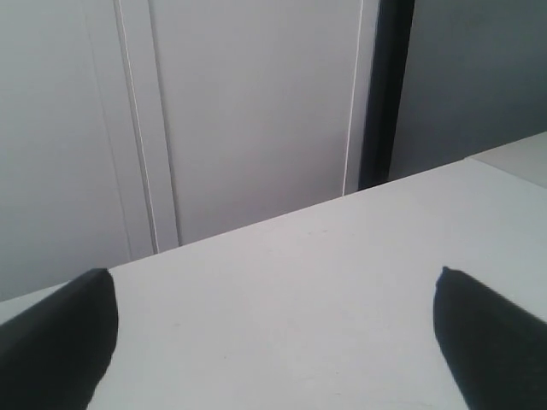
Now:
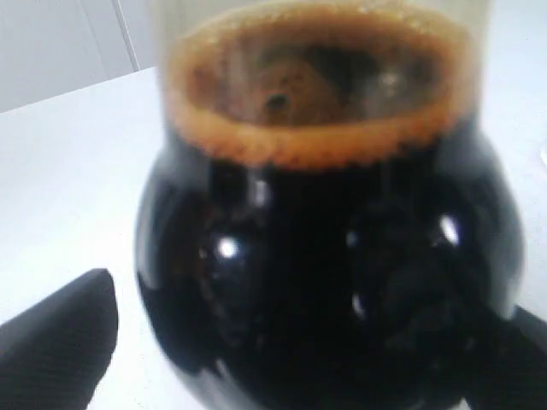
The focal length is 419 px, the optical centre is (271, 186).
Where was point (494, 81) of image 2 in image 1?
hidden
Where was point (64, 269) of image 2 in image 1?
out of view
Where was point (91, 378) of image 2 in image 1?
on the gripper
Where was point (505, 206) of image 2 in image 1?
out of view
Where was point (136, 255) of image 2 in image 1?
out of view
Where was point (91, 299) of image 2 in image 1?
on the gripper
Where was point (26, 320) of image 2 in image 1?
on the gripper
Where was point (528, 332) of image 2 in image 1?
on the gripper
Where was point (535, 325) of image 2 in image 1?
on the gripper
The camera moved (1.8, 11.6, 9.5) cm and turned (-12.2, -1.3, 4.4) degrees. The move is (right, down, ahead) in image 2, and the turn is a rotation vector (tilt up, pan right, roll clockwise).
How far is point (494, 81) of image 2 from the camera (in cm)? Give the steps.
In image 1: hidden, so can't triangulate
Depth ~ 43.8 cm
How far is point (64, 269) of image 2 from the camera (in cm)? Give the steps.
In image 1: out of view, so can't triangulate
Depth ~ 28.6 cm
